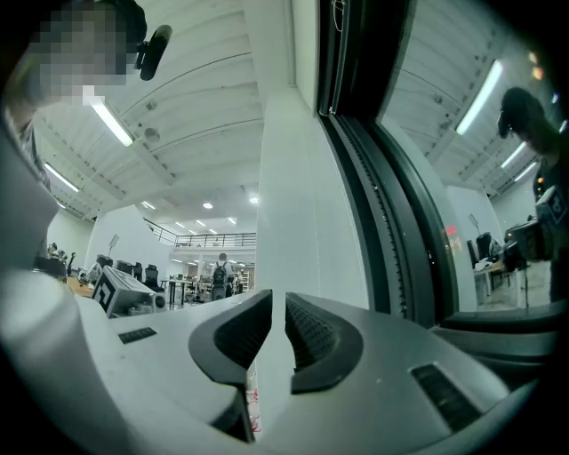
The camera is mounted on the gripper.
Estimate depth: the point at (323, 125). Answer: roughly 433 mm
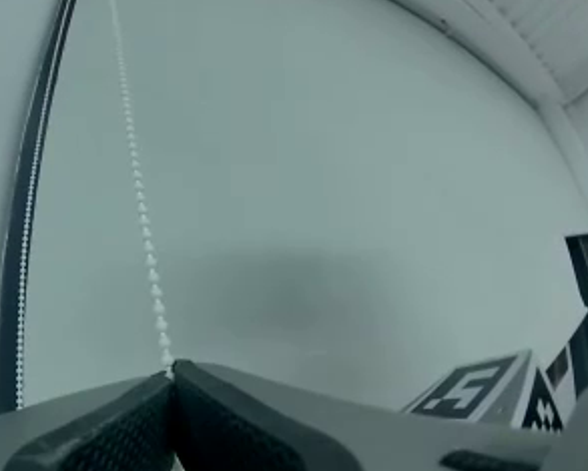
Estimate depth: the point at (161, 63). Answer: roughly 356 mm
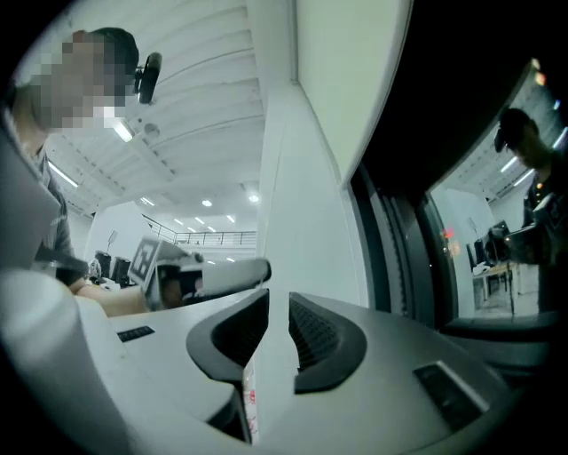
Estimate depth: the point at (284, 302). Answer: roughly 247 mm
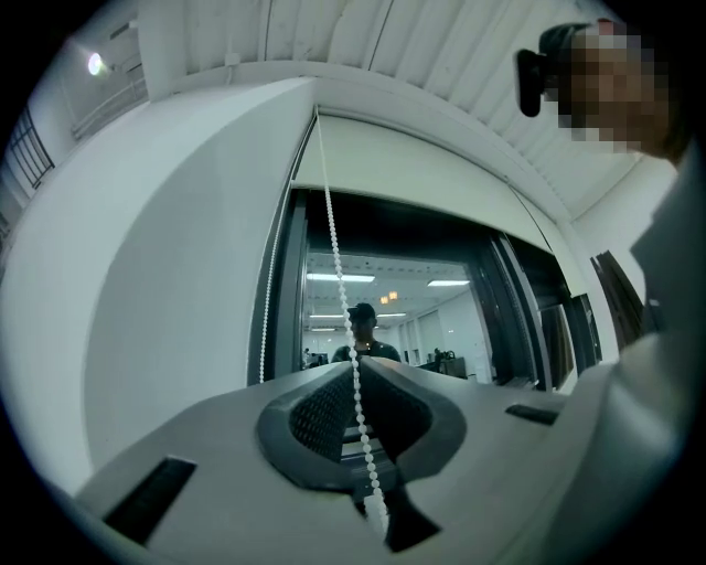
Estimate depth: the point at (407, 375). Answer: roughly 74 mm
